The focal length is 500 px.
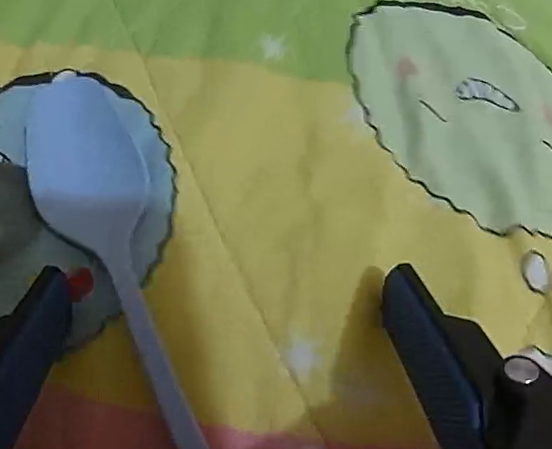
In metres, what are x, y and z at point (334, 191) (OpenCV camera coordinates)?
(0.017, -0.009, 0.145)

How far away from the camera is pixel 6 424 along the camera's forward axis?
0.072 meters

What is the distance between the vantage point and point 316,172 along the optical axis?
0.484 feet

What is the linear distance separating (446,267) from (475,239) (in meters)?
0.015

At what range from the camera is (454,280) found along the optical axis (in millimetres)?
135

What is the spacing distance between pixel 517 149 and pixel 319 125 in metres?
0.075

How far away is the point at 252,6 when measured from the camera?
184 mm

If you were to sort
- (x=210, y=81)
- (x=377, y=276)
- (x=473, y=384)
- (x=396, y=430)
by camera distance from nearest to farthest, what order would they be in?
(x=473, y=384) → (x=396, y=430) → (x=377, y=276) → (x=210, y=81)

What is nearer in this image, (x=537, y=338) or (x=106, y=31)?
(x=537, y=338)

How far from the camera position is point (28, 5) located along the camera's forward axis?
17.1cm

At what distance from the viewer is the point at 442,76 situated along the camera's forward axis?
176 millimetres

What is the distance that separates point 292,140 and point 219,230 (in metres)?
0.039

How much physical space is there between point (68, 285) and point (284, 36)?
119 millimetres

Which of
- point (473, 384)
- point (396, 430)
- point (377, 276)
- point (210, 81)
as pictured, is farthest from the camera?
point (210, 81)

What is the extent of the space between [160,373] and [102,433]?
0.79 inches

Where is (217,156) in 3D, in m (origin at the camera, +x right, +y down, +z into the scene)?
(-0.017, -0.020, 0.145)

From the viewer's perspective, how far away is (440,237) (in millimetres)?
142

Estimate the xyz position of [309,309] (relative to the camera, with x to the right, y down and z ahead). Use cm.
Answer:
(0.9, 2.2, 12.6)

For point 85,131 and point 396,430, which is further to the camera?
point 85,131

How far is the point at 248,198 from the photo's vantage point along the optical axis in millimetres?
140

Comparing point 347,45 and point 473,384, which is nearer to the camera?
point 473,384

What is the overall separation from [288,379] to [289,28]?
0.418 ft

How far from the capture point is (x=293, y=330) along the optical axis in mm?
123
